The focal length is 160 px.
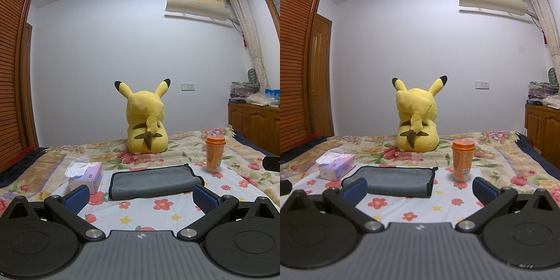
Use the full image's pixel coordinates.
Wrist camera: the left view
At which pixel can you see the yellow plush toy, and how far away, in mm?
[146, 122], 858 mm

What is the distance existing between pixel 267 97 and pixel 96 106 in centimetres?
195.0

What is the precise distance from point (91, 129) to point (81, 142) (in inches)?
7.91

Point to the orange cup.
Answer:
[214, 153]

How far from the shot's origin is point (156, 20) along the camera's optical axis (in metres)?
1.58

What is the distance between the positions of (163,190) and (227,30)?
238.2 cm

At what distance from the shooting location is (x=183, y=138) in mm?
1080

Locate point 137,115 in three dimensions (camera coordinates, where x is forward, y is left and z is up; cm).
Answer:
(86.0, 1.0, 13.2)

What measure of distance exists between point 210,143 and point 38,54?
2145 millimetres

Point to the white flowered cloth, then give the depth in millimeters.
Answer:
(162, 213), 372 millimeters

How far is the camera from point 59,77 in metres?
1.64

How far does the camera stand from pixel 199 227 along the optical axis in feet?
0.20

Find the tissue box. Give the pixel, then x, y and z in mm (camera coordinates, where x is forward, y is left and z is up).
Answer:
(87, 179), at (466, 161, -122)

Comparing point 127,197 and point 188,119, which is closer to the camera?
point 127,197

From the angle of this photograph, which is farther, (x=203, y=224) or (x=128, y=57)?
(x=128, y=57)

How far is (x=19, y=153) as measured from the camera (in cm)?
75.7

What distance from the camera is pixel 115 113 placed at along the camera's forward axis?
1810 mm

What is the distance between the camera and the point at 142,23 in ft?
5.17

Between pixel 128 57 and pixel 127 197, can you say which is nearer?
pixel 127 197

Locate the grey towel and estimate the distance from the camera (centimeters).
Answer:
(154, 182), 50.8 centimeters

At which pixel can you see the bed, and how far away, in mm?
(255,189), 400 mm

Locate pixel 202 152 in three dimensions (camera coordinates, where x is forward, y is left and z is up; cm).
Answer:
(82.6, -33.9, -6.6)

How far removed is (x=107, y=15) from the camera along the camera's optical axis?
4.952 ft
